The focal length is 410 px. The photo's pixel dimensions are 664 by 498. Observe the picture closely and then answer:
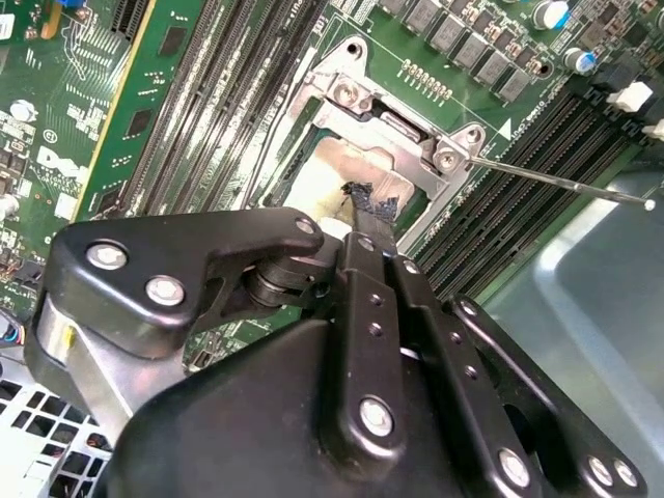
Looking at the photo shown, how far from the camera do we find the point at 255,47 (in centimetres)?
14.0

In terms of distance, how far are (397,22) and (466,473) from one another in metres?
0.134

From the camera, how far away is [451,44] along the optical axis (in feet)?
0.446

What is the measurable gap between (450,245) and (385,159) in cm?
5.4

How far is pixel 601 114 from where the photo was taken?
5.72 inches

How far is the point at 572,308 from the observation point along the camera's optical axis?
0.536 feet

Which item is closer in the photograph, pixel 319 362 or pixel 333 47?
pixel 319 362

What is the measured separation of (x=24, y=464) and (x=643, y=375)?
28.2 cm

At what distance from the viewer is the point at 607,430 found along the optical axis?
0.130m

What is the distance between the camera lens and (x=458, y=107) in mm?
153

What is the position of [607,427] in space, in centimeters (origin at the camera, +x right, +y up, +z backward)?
(8.9, -5.8, -13.0)

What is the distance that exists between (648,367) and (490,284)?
73 mm

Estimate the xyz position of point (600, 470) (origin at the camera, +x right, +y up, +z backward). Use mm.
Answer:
(53, -44, -80)

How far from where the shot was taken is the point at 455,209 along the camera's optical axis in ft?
0.577

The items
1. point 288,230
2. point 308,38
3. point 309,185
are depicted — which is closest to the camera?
point 288,230

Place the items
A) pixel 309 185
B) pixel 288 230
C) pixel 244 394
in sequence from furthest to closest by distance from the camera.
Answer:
1. pixel 309 185
2. pixel 288 230
3. pixel 244 394

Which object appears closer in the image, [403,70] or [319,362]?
[319,362]

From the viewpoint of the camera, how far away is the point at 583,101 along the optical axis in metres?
0.148

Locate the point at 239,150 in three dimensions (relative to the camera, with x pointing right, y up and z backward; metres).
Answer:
(-0.035, 0.037, -0.159)

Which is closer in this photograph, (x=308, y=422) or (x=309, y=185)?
(x=308, y=422)

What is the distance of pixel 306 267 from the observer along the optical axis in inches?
4.30

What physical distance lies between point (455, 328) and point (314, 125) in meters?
0.088

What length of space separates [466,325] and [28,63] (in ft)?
0.559
